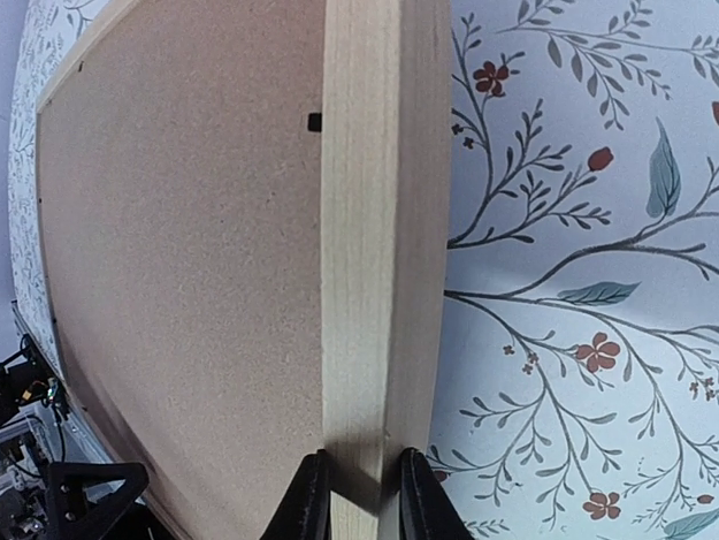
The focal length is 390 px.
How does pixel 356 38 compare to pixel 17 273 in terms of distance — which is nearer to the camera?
pixel 356 38

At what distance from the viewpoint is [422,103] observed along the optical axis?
0.075 metres

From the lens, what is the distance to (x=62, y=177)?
0.284 meters

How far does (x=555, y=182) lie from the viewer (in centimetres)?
12.1

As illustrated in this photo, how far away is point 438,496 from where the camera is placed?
6.9 cm

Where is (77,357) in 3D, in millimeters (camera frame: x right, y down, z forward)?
(-311, 96, 349)

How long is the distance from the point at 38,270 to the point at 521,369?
573mm

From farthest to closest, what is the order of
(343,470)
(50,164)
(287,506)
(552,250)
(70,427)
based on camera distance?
(70,427), (50,164), (552,250), (343,470), (287,506)

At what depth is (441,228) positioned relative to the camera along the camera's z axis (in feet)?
0.297

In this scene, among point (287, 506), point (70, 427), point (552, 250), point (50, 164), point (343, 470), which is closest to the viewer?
point (287, 506)

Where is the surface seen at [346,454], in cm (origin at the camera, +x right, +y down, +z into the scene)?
(-0.3, 4.3, 8.5)

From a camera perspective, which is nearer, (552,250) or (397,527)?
(397,527)

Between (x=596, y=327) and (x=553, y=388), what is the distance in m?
0.029

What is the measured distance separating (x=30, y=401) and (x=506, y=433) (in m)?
0.707

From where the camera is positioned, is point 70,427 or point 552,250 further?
point 70,427

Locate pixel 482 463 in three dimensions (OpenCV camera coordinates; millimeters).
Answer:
(54, 85, 153)

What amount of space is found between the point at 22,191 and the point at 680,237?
0.689 metres

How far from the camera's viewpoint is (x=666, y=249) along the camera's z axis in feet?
0.343

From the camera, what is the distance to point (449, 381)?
0.154m

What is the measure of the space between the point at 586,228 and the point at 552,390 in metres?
0.062

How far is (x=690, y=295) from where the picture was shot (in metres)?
0.102

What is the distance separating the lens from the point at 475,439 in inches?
6.01

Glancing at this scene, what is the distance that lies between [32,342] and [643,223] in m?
0.788
